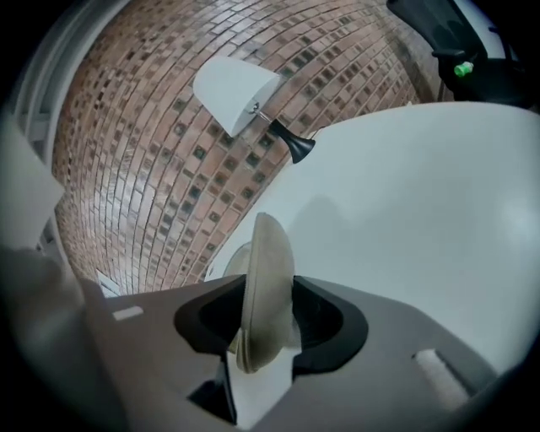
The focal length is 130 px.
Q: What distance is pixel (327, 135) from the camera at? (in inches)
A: 11.9
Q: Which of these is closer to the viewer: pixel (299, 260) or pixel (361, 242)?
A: pixel (361, 242)
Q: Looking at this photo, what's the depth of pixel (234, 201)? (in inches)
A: 19.9
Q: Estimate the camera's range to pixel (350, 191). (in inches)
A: 5.9
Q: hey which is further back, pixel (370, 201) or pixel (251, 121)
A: pixel (251, 121)
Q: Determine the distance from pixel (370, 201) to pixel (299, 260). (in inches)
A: 4.4
